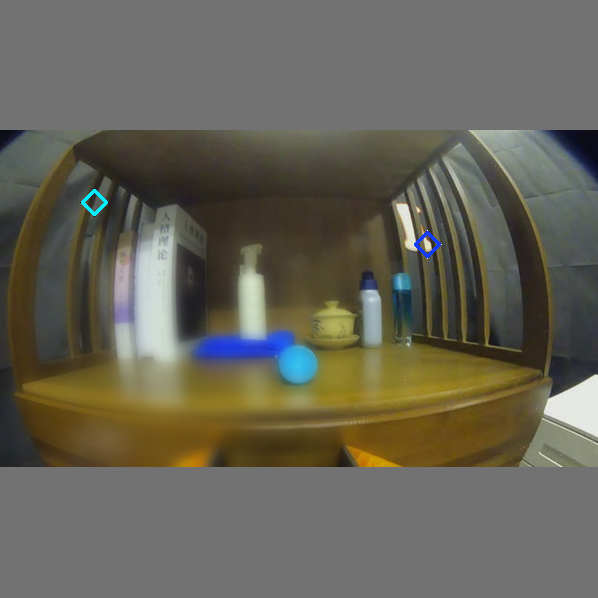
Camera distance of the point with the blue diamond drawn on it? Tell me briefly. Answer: 15.9 in or so.
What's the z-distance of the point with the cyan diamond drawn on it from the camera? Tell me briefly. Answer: Maybe 10.6 in.
